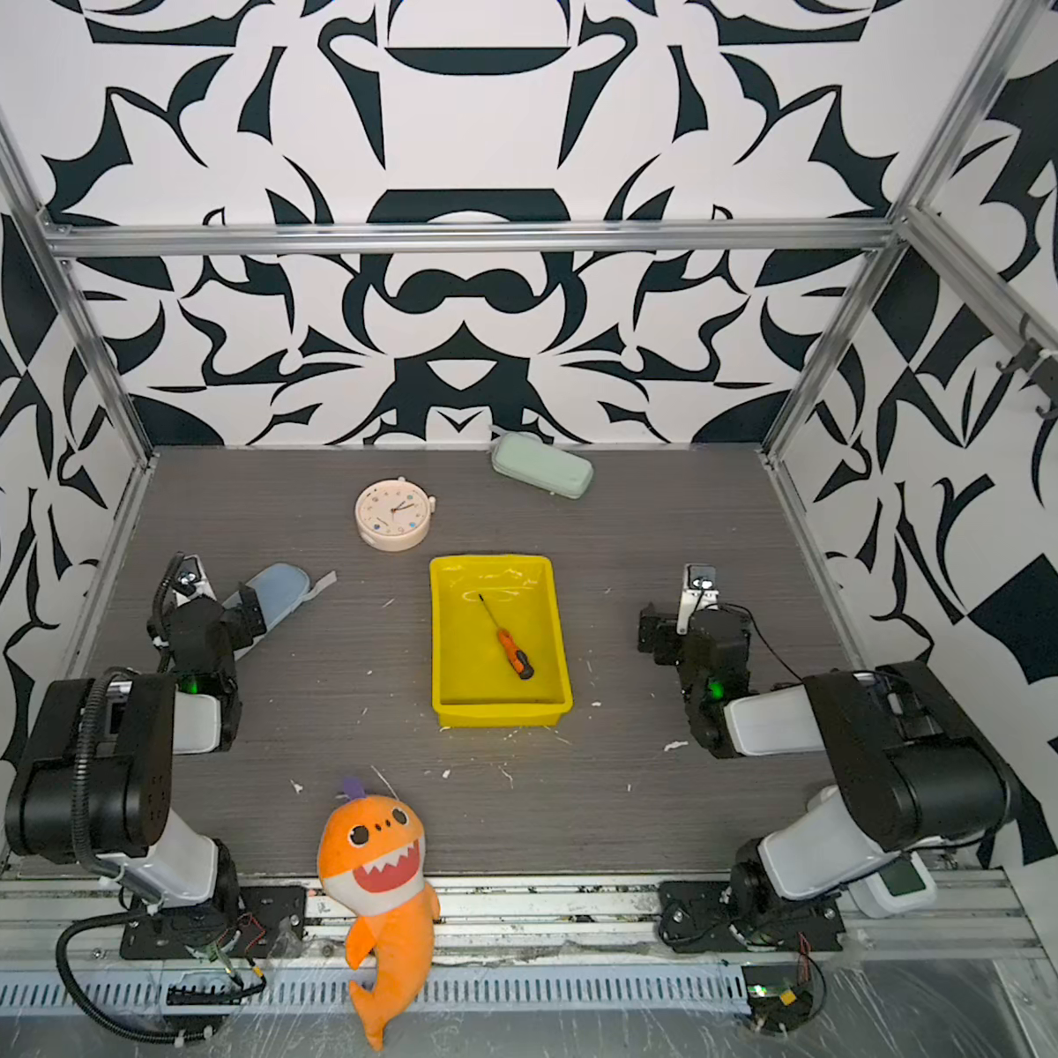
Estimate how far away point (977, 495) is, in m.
0.82
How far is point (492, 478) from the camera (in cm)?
118.4
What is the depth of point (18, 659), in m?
0.91
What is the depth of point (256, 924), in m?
0.74
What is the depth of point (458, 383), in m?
1.18
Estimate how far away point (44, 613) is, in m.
0.97
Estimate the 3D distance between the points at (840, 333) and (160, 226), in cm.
104.9
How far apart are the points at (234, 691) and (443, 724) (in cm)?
28.8
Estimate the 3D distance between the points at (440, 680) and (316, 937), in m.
0.32
